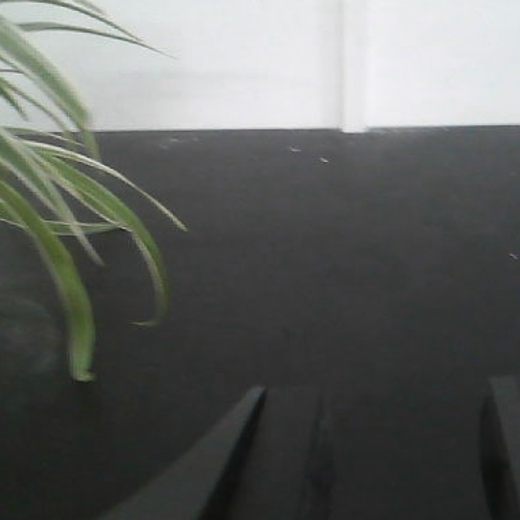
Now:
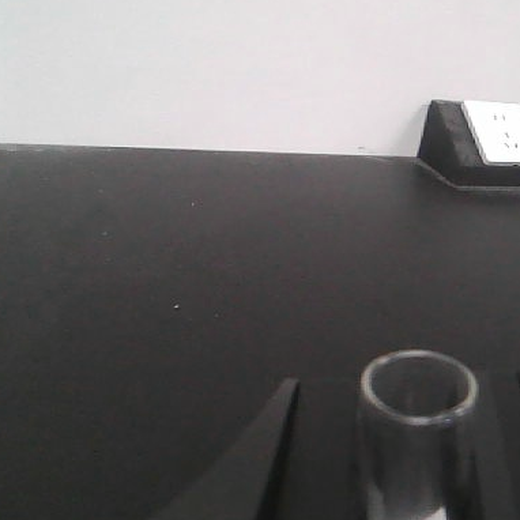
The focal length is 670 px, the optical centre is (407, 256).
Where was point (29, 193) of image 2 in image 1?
[400, 168]
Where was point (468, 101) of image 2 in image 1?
out of view
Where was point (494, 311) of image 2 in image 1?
out of view
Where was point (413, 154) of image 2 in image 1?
out of view
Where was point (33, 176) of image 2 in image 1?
[399, 153]
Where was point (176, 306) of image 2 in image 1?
[514, 257]
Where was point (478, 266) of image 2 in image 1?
out of view
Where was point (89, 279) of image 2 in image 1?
[452, 234]
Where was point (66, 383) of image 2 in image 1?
[453, 306]
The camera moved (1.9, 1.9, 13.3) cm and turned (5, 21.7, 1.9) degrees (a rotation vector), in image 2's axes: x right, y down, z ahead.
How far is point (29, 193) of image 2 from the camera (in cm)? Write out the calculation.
Same point in image 1: (400, 168)
Lens distortion: small
With the camera's turn undone = (400, 168) rotated by (-5, -21.7, -1.9) degrees = (131, 228)
Shift in x = 131 − 29 = 102 px
Pixels from centre = 131 − 407 = -276 px
Depth = (focal length × move right − pixels from centre × move ahead) ÷ shift = (670 × 1.9 − (-276) × 13.3) ÷ 102 = (1273 − (-3670.8)) ÷ 102 = 4943.8 ÷ 102 = 48.5 cm
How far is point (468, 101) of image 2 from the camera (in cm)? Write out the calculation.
Same point in image 1: out of view, so can't triangulate
Depth by eye ≈ 75.5 cm
